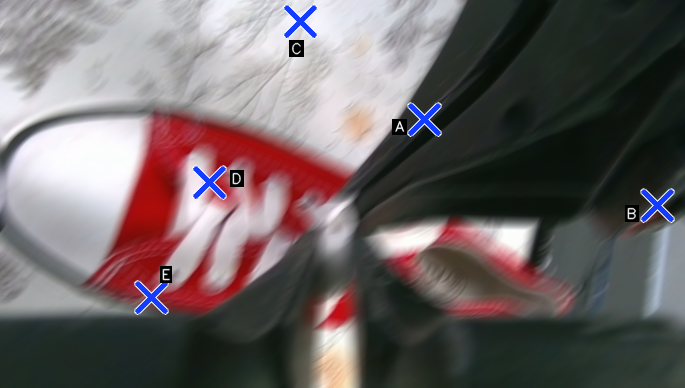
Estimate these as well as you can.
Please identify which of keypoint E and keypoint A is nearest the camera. keypoint A
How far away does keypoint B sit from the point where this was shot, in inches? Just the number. 4.3
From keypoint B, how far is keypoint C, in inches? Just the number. 7.9
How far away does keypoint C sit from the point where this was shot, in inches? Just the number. 9.7
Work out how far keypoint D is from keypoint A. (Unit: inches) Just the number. 3.6
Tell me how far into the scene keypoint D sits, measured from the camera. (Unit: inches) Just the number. 6.6
